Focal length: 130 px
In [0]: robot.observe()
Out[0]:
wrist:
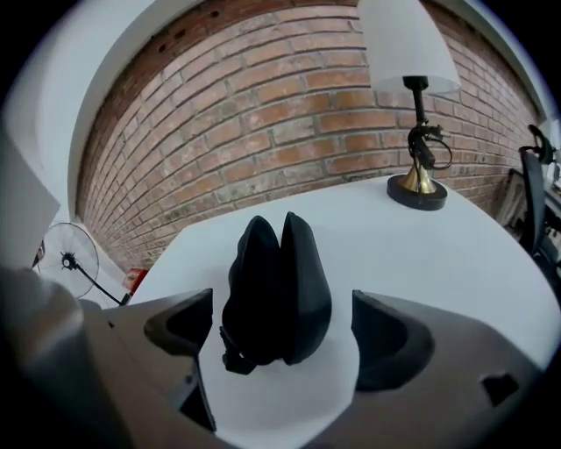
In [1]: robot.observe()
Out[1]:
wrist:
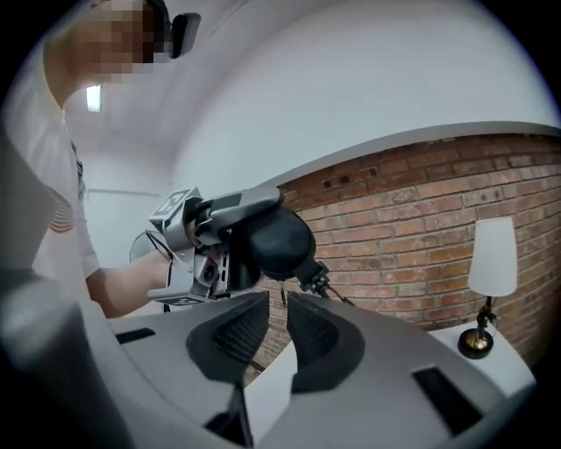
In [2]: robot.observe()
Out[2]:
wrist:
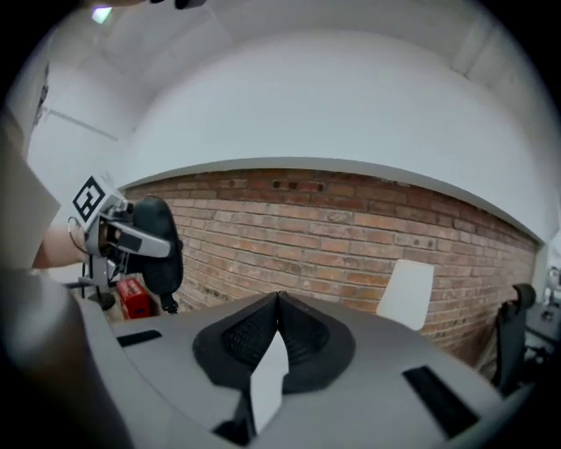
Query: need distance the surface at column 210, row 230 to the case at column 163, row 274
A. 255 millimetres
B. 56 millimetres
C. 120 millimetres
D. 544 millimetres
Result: D. 544 millimetres
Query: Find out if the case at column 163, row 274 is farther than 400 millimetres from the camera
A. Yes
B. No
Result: B. No
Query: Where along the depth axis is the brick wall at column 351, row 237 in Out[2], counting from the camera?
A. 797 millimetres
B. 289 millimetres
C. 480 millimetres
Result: C. 480 millimetres
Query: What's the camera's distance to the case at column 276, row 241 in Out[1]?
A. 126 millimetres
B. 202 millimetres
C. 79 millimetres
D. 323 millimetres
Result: A. 126 millimetres
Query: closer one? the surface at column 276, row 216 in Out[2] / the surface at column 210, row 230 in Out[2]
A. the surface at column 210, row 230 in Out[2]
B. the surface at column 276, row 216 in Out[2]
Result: B. the surface at column 276, row 216 in Out[2]
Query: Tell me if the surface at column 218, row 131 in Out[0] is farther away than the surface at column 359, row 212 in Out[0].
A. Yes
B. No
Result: A. Yes
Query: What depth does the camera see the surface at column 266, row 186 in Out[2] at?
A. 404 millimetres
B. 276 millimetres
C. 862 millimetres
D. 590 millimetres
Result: D. 590 millimetres
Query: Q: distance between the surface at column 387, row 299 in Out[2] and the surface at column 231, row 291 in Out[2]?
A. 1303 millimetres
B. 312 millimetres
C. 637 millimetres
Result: C. 637 millimetres
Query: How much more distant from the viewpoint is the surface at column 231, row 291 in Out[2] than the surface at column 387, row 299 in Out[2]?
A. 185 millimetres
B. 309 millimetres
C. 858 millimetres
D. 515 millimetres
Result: B. 309 millimetres
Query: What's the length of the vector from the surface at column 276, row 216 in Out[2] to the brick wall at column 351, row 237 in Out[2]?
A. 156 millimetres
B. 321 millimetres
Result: B. 321 millimetres
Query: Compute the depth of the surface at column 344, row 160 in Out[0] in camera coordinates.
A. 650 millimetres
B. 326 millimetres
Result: B. 326 millimetres
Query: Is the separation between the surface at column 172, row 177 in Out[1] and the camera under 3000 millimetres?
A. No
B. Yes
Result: B. Yes
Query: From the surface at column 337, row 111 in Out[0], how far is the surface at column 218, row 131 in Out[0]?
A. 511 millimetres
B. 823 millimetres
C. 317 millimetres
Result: C. 317 millimetres
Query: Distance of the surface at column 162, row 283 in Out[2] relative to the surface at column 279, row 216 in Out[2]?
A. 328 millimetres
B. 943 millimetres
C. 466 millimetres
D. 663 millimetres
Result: C. 466 millimetres
